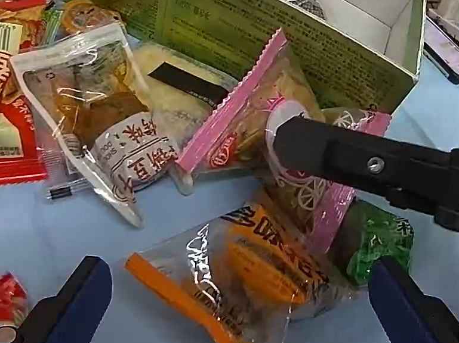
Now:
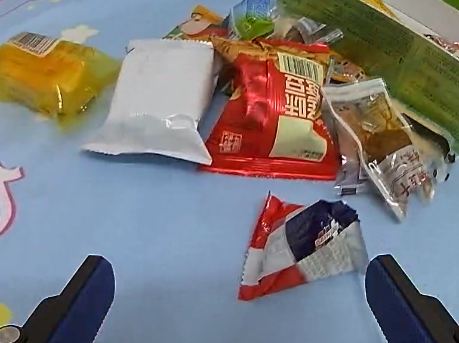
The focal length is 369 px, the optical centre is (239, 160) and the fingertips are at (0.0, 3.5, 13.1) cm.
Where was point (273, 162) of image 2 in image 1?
out of view
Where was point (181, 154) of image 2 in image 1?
out of view
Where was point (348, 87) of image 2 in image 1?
[63, 44]
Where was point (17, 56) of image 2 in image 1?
out of view
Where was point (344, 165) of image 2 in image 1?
[44, 159]
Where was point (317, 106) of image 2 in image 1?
[1, 85]
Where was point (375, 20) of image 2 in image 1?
out of view
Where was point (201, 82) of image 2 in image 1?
out of view
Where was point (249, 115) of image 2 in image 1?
out of view
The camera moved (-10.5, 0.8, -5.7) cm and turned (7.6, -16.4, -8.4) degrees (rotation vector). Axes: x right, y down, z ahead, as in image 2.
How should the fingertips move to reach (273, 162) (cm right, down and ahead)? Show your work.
In image 1: out of view, so can't triangulate
Depth by eye: about 22.3 cm
Right of the camera = (x - centre x) * depth / focal length = (273 - 239) * 22.3 / 369 = 2.1 cm
Down from the camera = (y - centre y) * depth / focal length = (162 - 160) * 22.3 / 369 = 0.1 cm
From the fingertips = (right, down, depth) - fingertips = (2.1, 0.1, 22.3) - (0.0, 3.5, 13.1) = (2.1, -3.4, 9.2) cm
Between the fingers? no
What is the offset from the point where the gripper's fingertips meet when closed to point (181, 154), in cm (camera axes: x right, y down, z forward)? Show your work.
In image 1: out of view, so can't triangulate
Depth by eye: about 20.6 cm
Right of the camera = (x - centre x) * depth / focal length = (181 - 239) * 20.6 / 369 = -3.2 cm
Down from the camera = (y - centre y) * depth / focal length = (154 - 160) * 20.6 / 369 = -0.3 cm
From the fingertips = (right, down, depth) - fingertips = (-3.2, -0.3, 20.6) - (0.0, 3.5, 13.1) = (-3.2, -3.8, 7.5) cm
Between the fingers? no
